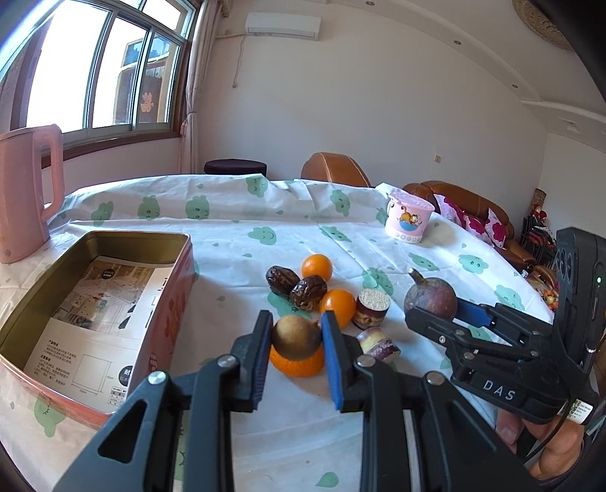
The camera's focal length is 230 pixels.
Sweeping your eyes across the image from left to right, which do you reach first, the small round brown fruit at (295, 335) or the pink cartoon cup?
the small round brown fruit

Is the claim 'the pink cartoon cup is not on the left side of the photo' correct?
yes

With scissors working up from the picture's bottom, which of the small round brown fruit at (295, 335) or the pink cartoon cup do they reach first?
the small round brown fruit

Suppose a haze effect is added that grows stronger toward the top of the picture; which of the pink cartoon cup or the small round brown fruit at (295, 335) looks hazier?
the pink cartoon cup

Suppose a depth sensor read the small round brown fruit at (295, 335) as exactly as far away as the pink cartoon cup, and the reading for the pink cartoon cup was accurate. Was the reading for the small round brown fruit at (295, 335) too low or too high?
too high

